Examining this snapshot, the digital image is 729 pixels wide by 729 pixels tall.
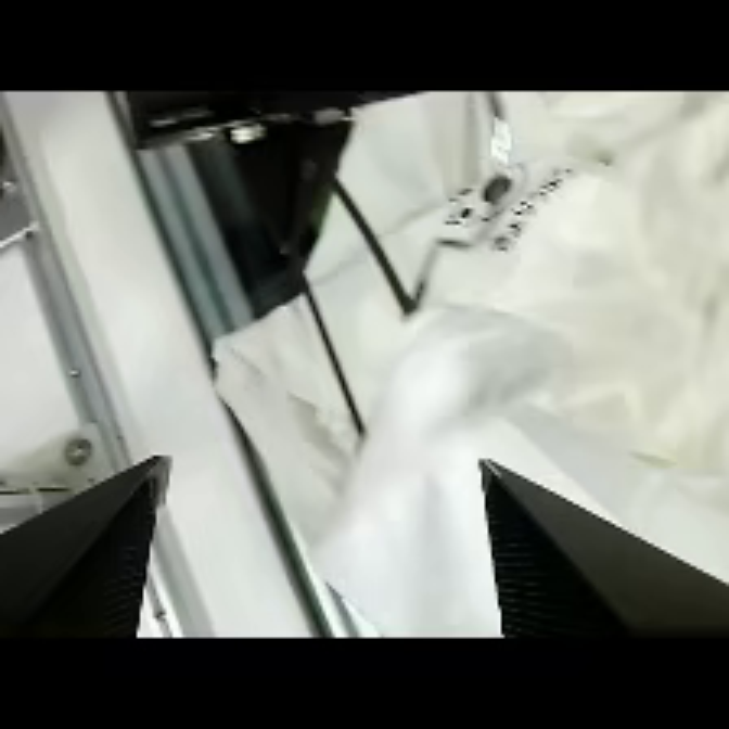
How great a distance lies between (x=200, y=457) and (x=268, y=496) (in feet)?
0.192

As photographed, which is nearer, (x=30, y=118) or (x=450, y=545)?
(x=450, y=545)

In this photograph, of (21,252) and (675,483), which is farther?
(21,252)

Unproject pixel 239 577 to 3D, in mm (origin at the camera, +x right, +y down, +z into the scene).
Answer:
(-53, 119, 512)

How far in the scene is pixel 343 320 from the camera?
19.86 inches

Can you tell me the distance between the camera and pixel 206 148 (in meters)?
0.559

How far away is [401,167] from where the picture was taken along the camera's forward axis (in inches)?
19.99

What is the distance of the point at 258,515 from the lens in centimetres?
51.4

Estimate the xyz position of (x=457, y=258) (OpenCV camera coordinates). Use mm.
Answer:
(89, -93, 472)

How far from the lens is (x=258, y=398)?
52.3 cm

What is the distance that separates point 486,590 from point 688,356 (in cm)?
18.0

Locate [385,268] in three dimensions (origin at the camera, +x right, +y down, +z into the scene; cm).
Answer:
(4.6, -9.1, 49.9)

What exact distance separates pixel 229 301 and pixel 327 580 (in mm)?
212

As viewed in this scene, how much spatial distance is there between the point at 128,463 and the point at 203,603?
4.49 inches

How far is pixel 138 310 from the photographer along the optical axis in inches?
21.97

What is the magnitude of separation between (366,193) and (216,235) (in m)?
0.115

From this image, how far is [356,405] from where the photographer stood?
1.628 ft

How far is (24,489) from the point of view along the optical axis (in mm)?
493

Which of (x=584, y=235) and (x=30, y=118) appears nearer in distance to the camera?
(x=584, y=235)

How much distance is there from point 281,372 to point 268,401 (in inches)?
0.88

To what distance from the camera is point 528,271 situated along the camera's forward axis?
0.444 metres
